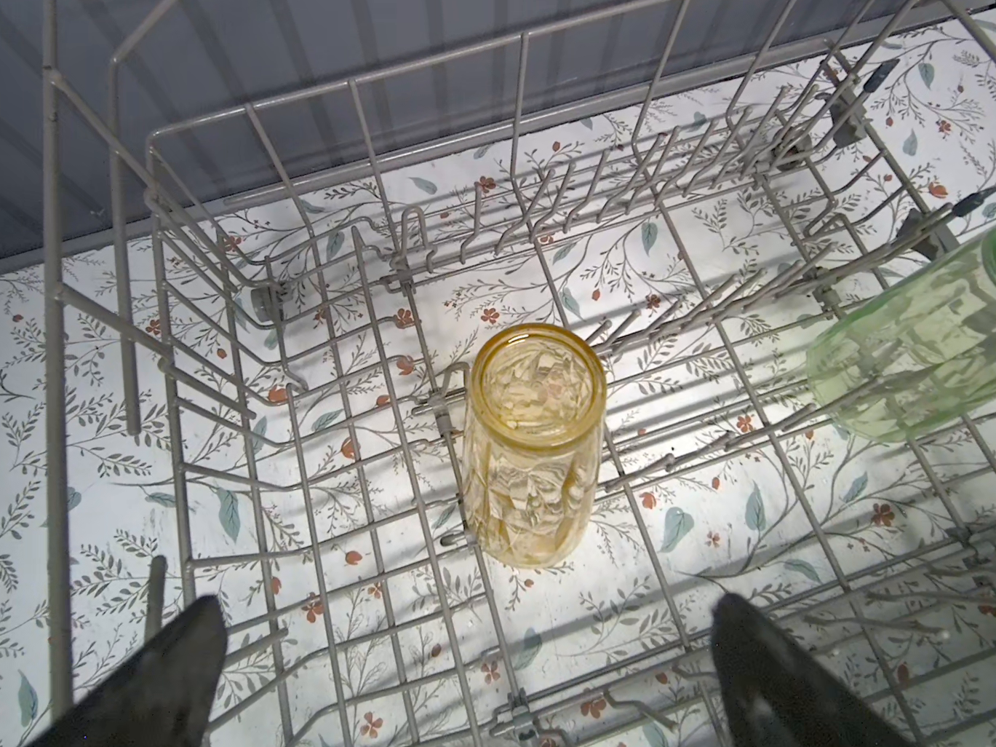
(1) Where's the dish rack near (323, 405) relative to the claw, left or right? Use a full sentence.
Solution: The lateral correction needed for the dish rack near (323, 405) is to the left.
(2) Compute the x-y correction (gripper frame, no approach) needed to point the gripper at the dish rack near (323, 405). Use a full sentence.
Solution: To line the gripper up with the dish rack near (323, 405) in its own frame, it should move 11.4 cm to the left and 13.1 cm down.
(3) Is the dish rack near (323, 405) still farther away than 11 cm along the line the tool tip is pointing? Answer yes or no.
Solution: yes
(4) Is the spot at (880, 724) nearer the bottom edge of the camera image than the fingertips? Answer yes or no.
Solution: Yes.
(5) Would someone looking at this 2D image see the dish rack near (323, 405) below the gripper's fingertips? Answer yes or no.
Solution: No.
